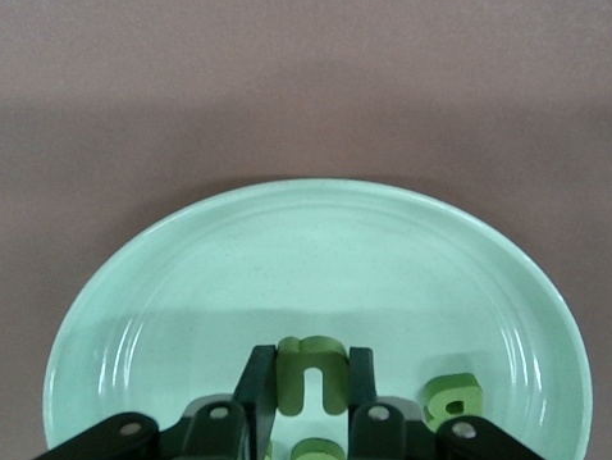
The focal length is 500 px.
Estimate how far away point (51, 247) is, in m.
0.183
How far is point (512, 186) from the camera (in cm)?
18.0
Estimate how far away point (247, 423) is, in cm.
12.3
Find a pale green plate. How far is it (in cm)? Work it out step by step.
Location: (365, 264)
Opposite edges: (73, 305), (579, 335)
Size in the image = √((579 − 73)² + (335 − 305)²) = 507 px
Real size ≈ 16.8 cm
Distance from the camera = focal length × real size ÷ size in the image = 500 × 16.8 ÷ 507 = 16.6 cm
